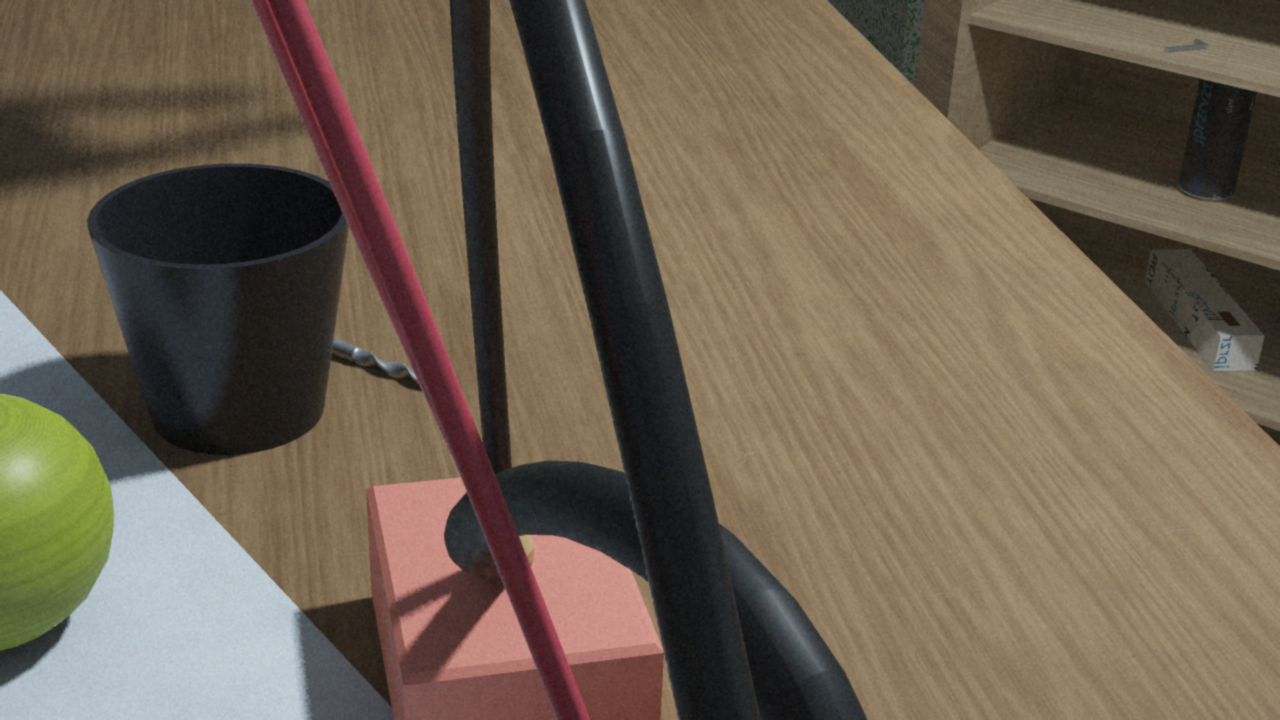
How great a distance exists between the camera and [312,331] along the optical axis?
0.585 m

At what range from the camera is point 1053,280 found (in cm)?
74.1

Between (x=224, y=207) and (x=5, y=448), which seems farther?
(x=224, y=207)

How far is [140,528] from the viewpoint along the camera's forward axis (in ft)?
1.824

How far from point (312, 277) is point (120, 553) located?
0.108 meters

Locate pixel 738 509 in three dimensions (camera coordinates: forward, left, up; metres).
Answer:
(0.578, -0.033, -0.050)

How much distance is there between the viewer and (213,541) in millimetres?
551

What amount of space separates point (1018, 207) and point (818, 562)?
1.030 feet

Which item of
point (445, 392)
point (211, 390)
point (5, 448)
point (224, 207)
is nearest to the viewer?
point (445, 392)

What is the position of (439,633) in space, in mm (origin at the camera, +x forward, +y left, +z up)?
(448, 52, -71)

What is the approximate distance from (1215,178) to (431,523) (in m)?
1.308

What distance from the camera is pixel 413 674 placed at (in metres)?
0.434

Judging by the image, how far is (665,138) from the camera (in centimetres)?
87.0

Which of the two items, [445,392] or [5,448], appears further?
[5,448]

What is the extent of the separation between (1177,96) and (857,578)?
1.415 metres

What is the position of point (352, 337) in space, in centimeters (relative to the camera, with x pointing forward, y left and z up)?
(67.4, 11.2, 0.9)

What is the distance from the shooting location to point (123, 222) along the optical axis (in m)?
0.600

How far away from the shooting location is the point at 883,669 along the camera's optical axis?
507 mm

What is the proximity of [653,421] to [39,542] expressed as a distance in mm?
358

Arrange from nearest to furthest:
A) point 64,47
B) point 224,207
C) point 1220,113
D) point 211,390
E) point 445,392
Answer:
point 445,392, point 211,390, point 224,207, point 64,47, point 1220,113

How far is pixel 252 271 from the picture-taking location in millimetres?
553

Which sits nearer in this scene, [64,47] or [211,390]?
[211,390]

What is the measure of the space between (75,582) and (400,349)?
0.206 meters
